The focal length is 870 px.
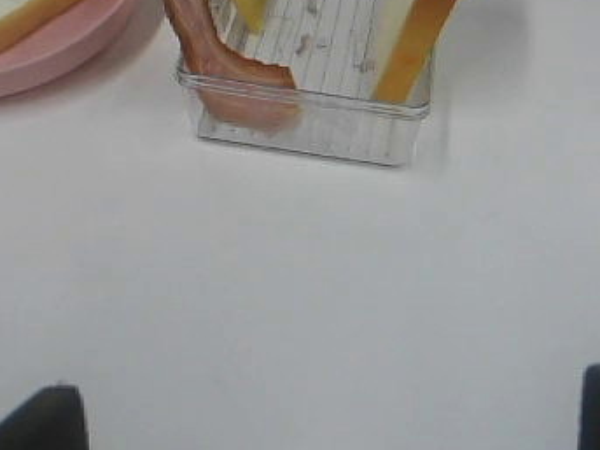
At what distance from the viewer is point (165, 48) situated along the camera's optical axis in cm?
52.8

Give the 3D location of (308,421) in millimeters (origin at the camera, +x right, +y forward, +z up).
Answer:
(4, 378, -84)

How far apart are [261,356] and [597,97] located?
26.4cm

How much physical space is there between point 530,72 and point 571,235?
0.126m

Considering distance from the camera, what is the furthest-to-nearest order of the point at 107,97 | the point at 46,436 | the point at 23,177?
the point at 107,97 > the point at 23,177 > the point at 46,436

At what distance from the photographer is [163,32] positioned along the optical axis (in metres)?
0.537

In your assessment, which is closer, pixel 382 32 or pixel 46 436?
pixel 46 436

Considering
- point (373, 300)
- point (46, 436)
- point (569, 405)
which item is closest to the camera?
point (46, 436)

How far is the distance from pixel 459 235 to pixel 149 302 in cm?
15.8

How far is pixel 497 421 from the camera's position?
14.99 inches

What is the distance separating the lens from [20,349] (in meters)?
0.396

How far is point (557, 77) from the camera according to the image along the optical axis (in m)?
0.524

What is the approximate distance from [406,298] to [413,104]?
4.53 inches

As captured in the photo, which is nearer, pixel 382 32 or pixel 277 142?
pixel 277 142

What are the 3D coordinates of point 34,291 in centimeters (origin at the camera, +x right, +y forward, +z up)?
(-12.4, 41.5, -3.1)

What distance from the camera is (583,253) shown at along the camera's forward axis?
441mm

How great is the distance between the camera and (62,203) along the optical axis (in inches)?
17.67

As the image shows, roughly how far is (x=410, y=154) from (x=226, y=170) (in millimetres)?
99

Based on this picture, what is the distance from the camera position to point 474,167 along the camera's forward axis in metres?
0.476

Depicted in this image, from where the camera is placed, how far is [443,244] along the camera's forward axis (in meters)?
0.441

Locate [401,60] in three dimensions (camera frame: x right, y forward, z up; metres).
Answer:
(0.055, 0.467, 0.088)

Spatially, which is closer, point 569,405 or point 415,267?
point 569,405

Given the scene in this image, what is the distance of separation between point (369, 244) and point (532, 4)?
233 mm
